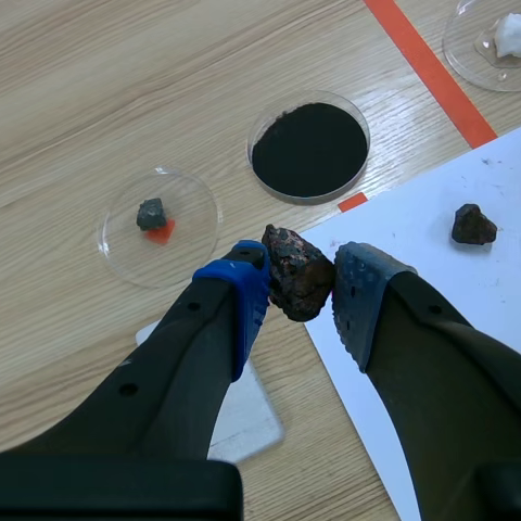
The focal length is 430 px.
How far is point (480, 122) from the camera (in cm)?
30.1
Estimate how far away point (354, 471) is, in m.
0.25
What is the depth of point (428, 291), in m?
0.11
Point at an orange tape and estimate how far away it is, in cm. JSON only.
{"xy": [472, 125], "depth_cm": 30.1}
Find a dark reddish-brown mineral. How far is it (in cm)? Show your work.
Pixel: (472, 228)
Edge pixels: (455, 221), (496, 227)
Size in pixels = sqrt((496 - 455)**2 + (227 - 221)**2) = 41 px
Actual size ~ 2.5 cm
Distance from the camera = focal length * actual size / size in pixels = 430 * 2.5 / 41 = 26.2 cm
